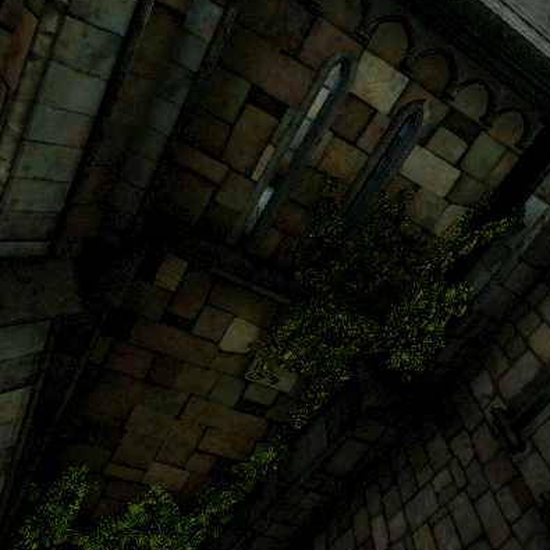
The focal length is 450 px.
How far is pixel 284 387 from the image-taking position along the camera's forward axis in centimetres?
640

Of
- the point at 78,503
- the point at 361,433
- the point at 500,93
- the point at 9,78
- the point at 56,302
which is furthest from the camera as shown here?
the point at 78,503

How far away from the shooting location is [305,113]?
4.73 metres

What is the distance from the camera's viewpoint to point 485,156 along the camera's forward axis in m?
4.94

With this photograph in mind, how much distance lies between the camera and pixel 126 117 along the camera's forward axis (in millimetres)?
4173

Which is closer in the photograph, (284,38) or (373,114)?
(284,38)

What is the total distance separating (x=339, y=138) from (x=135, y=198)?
2.23 meters

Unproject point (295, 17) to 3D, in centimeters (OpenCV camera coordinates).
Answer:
(22, -252, 428)

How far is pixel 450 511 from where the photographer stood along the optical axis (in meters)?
4.53

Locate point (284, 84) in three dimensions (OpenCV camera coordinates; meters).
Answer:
(0.12, -1.98, 4.58)

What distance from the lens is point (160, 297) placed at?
18.7 feet

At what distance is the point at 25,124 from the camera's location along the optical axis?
328 cm

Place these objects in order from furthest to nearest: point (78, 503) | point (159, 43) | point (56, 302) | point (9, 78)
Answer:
point (78, 503), point (56, 302), point (159, 43), point (9, 78)

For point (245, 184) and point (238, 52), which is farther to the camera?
point (245, 184)

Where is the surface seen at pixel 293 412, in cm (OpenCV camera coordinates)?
(29, 194, 640)

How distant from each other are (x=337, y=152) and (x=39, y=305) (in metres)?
3.24

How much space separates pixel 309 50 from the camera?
4.42 meters

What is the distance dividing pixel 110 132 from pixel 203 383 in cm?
349

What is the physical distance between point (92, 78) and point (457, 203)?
4054 mm

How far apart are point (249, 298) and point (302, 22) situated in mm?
3197

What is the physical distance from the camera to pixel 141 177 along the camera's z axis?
4622 millimetres

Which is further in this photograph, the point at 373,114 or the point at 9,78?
the point at 373,114

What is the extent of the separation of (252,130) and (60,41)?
2.09 meters
